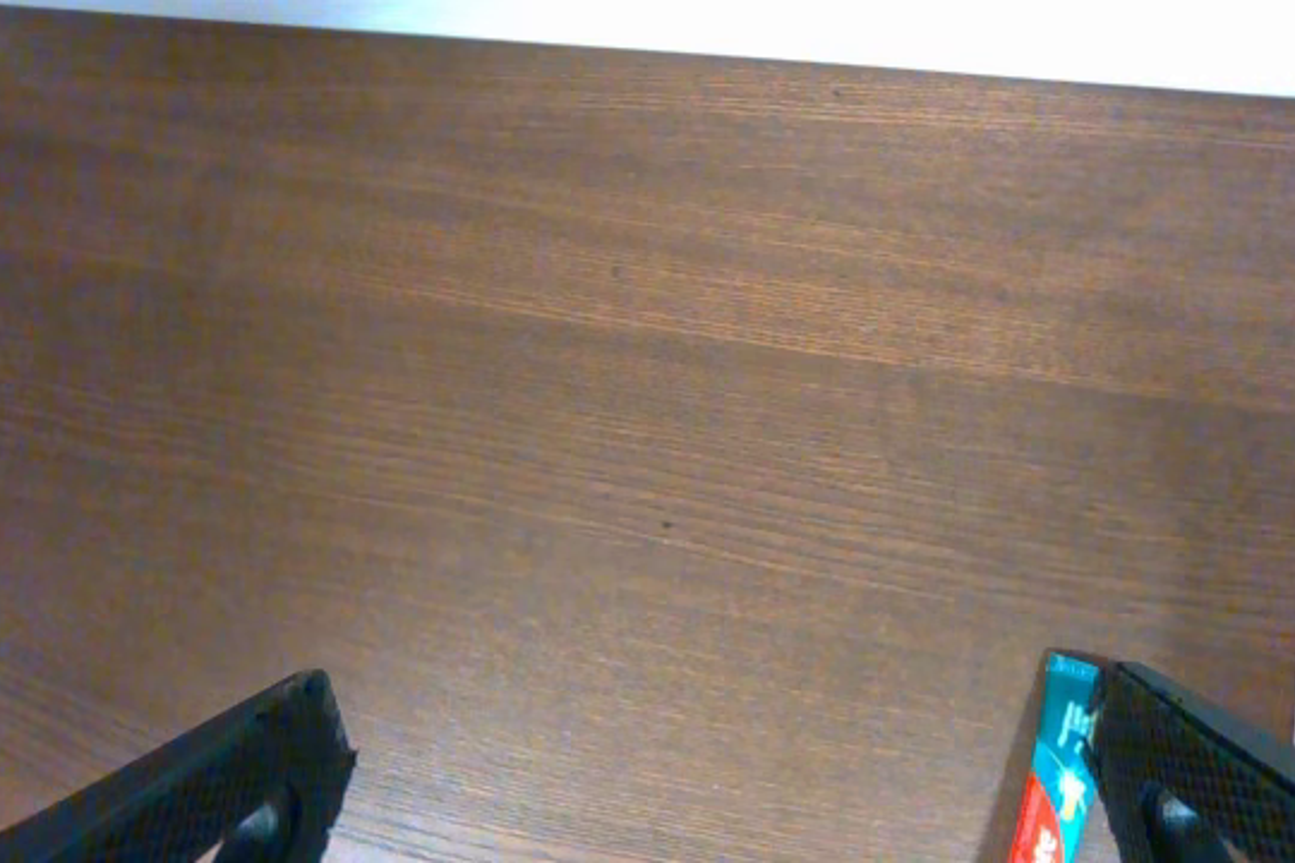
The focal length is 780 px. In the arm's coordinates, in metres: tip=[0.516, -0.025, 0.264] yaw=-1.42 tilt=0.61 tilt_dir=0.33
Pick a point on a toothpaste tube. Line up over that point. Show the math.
Toothpaste tube: at (1063, 789)
Where the gripper would land: (792, 589)
Gap right in the picture ≈ 0.114 m
Gap up in the picture ≈ -0.080 m
Picture right, in the arm's axes = (cos(yaw), sin(yaw)) = (cos(-1.42), sin(-1.42)) = (0.150, -0.989)
Picture up, in the arm's axes = (-sin(yaw), cos(yaw)) = (0.989, 0.150)
Move = gap right * picture right + gap up * picture up = 0.114 * (0.150, -0.989) + (-0.080) * (0.989, 0.150) = (-0.062, -0.125) m
Goal = tip + move = (0.516, -0.025) + (-0.062, -0.125) = (0.454, -0.150) m
Distance to move = sqrt((-0.062)^2 + (-0.125)^2) = 0.140 m
Lined up to begin with (within 0.02 m)? 0.140 >= 0.02, so no
